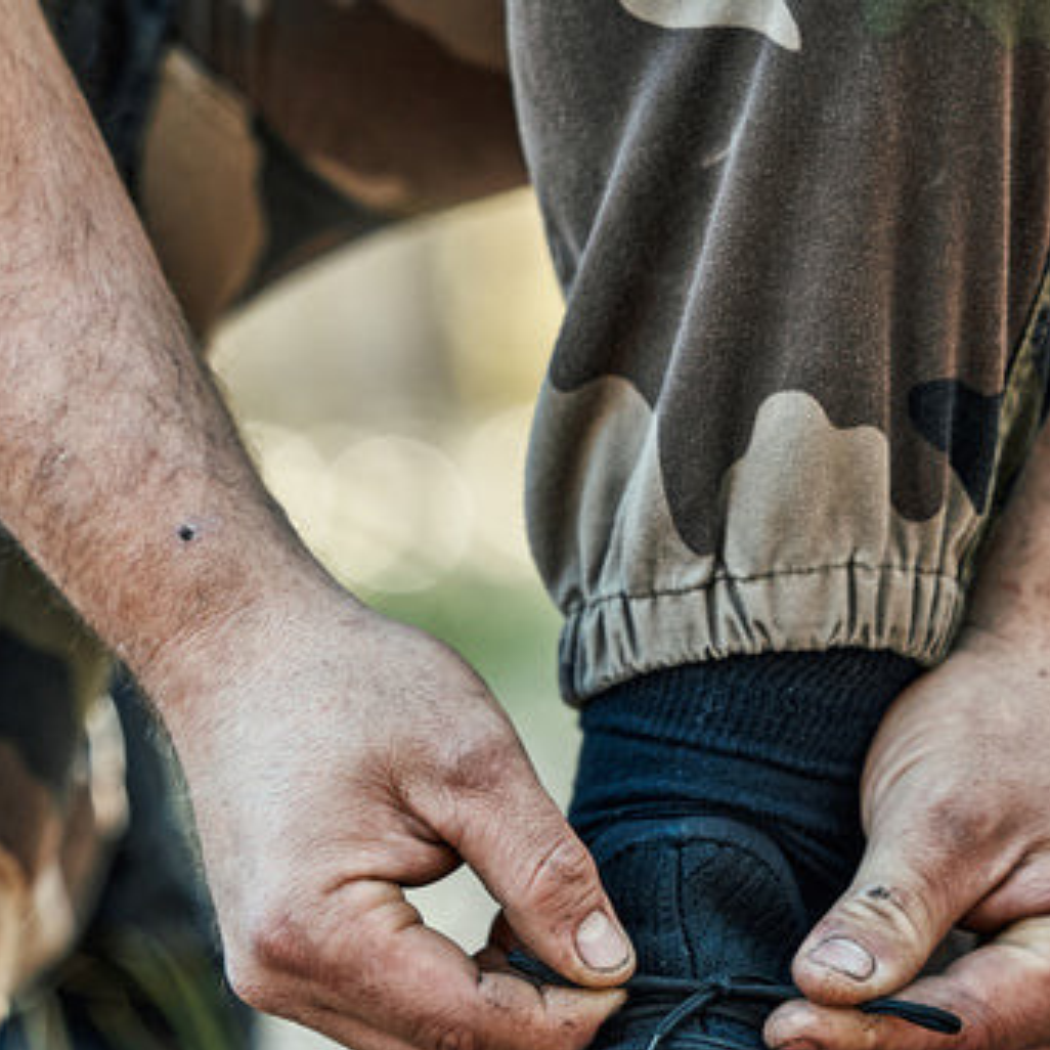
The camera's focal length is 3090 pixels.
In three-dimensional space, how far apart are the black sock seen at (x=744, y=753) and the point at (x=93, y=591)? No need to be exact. ~165 mm.
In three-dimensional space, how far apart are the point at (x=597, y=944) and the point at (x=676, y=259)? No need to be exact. ~175 mm.
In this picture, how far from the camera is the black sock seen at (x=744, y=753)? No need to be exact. ~773 mm.
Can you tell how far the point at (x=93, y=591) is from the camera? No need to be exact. ~742 mm.
